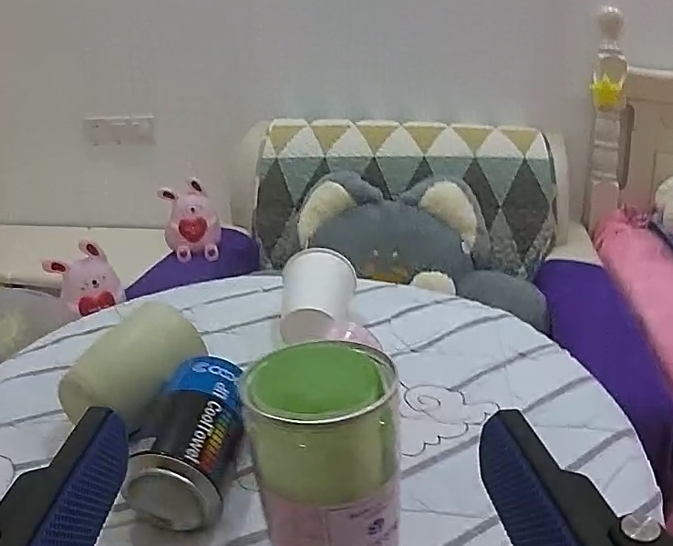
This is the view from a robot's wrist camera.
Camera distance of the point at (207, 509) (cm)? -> 29cm
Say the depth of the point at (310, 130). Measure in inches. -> 51in
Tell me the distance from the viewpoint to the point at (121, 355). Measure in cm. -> 38cm
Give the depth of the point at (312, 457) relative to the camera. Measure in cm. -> 21cm
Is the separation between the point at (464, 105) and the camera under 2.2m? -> yes
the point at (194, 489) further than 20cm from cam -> yes
